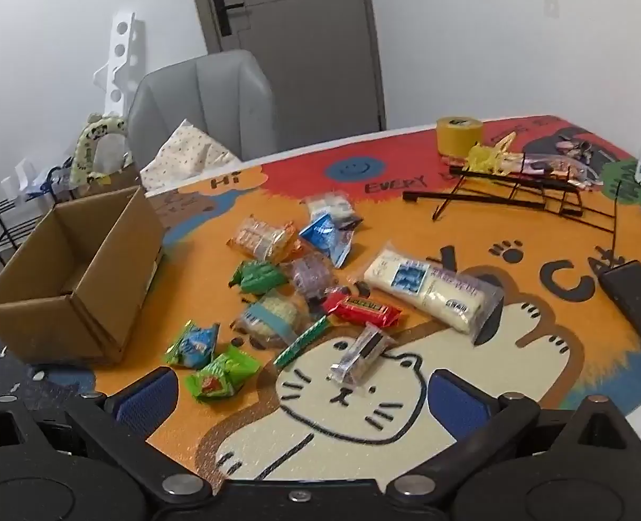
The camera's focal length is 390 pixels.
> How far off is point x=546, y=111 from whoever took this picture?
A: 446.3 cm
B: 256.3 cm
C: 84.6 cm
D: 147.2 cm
C
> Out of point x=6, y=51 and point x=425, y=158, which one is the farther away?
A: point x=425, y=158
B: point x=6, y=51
B
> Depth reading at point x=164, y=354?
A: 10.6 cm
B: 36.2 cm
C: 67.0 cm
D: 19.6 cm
B
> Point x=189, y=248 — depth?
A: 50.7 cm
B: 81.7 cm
A
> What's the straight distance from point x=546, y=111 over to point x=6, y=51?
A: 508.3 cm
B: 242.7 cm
B
